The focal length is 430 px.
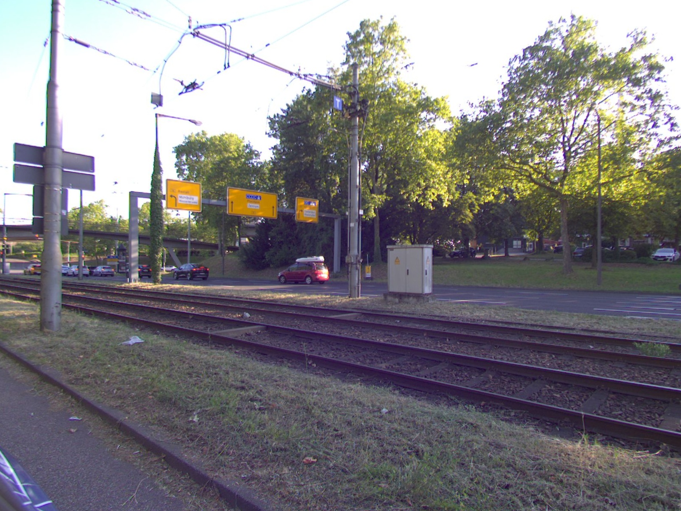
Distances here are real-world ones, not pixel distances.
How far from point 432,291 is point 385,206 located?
3221 cm

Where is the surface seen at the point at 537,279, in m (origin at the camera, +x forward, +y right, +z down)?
(28.77, 13.40, 1.58)

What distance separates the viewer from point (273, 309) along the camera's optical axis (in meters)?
14.3

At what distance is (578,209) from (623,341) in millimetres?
34565

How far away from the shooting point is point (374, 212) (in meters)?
39.2

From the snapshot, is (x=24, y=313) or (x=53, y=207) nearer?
(x=53, y=207)

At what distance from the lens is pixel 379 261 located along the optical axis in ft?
132

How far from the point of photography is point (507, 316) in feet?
34.1

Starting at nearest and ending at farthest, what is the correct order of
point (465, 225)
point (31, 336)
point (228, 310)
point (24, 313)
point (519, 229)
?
point (31, 336)
point (24, 313)
point (228, 310)
point (465, 225)
point (519, 229)

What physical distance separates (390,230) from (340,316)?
3310cm

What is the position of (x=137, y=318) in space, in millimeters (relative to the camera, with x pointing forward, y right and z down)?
(12140, -5737, 1715)

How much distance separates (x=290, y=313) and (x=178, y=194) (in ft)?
64.2

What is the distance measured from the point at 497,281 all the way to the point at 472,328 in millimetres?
21418

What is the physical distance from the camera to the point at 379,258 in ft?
132

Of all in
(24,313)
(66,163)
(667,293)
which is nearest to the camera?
(66,163)

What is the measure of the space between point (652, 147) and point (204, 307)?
28896 millimetres

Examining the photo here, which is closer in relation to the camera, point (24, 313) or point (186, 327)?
point (186, 327)

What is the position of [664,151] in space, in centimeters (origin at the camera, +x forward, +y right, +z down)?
(2482, 1908, -593)

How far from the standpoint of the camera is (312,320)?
1110 cm

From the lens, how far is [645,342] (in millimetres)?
7493

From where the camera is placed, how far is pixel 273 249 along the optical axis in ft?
163

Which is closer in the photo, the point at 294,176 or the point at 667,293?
the point at 667,293

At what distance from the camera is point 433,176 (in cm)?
3741
